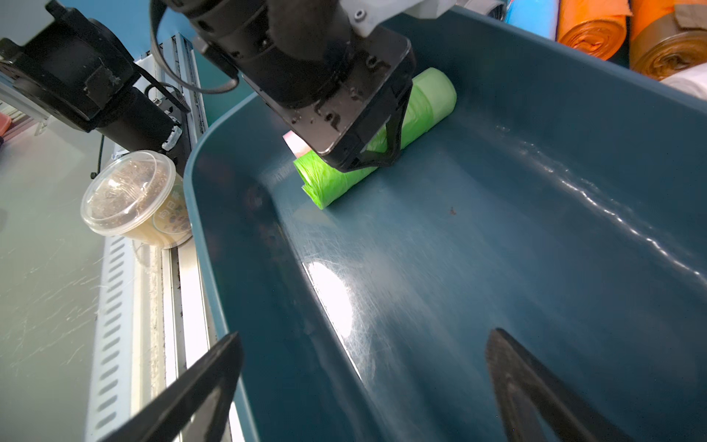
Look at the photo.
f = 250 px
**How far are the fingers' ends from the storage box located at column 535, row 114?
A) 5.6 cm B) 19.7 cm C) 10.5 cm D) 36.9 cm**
B

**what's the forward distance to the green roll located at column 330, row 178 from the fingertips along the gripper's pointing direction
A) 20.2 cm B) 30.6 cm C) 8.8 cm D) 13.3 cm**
D

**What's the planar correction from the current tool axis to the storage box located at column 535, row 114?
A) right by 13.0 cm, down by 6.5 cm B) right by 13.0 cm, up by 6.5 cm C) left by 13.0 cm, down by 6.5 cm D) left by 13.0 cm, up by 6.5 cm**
B

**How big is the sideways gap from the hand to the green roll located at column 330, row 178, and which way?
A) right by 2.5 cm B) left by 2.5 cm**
B

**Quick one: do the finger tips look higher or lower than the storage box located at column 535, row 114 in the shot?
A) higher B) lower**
B

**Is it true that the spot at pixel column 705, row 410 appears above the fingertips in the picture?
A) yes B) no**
B

